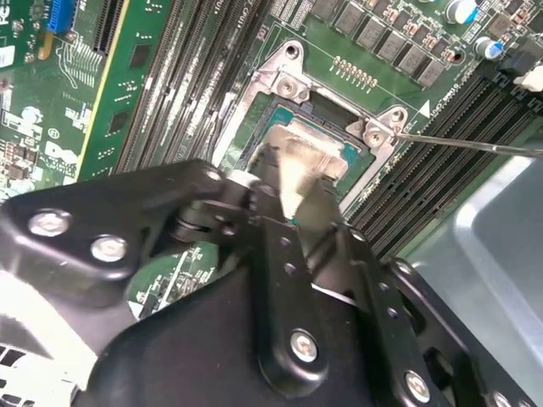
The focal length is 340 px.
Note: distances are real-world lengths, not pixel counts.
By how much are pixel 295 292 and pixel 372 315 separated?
0.022 meters

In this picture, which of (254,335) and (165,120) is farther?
(165,120)

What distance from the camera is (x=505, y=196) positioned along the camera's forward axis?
0.164 meters

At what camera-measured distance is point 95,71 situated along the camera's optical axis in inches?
5.72

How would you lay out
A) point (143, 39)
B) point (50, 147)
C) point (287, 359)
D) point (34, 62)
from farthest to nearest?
point (50, 147), point (34, 62), point (143, 39), point (287, 359)

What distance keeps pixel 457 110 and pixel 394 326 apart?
4.48 inches

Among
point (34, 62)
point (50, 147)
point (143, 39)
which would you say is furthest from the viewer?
point (50, 147)

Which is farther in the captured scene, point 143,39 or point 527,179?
point 527,179

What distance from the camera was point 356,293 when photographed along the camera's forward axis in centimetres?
9.3

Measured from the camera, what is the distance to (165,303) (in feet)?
0.749

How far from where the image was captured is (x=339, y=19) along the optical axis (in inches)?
5.04

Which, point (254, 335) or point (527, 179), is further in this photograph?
point (527, 179)

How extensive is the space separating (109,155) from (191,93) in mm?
46

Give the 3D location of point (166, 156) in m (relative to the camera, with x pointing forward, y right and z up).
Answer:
(0.165, -0.051, 0.022)

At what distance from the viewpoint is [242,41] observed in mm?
136

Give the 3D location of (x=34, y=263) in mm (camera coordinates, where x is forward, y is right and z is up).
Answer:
(57, -41, -11)

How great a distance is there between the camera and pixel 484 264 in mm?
156

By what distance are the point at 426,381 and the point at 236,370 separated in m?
0.040

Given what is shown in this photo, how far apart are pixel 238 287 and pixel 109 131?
3.75 inches

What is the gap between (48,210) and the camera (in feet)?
0.215

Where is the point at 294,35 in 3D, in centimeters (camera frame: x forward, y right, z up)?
(13.5, 1.0, 6.7)

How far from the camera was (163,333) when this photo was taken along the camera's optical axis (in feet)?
0.191

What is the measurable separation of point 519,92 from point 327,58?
0.264ft
